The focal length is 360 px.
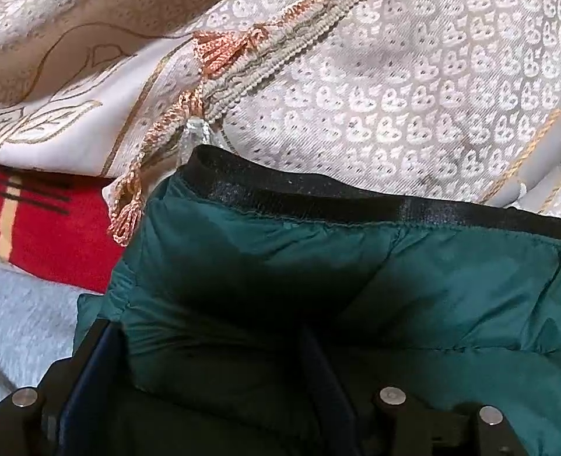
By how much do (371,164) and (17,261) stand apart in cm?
21.6

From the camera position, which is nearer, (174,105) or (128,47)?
(174,105)

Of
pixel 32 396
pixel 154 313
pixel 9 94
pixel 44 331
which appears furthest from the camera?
pixel 9 94

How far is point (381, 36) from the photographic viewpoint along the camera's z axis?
0.492 ft

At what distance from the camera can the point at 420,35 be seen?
5.65 inches

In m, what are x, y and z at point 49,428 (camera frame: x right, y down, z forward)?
(-0.046, 0.043, 0.055)

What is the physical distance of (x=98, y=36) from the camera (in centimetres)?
16.1

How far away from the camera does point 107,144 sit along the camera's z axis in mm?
155

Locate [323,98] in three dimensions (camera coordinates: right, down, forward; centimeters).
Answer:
(2.1, -5.9, 15.9)

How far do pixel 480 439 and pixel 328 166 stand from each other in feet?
0.402

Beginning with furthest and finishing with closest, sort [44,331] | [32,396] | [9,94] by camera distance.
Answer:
[9,94], [44,331], [32,396]

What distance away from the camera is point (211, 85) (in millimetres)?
145

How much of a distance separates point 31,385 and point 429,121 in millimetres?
216

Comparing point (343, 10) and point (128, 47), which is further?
point (128, 47)

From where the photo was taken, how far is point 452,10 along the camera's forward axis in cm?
13.3

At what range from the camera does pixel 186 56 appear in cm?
14.7

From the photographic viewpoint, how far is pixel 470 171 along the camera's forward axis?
5.72 inches

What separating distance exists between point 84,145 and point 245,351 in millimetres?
123

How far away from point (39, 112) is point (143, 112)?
6.5cm

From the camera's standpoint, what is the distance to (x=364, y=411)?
0.073 meters

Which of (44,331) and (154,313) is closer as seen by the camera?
(154,313)

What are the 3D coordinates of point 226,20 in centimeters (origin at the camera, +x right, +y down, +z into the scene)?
(-2.2, -10.3, 15.6)
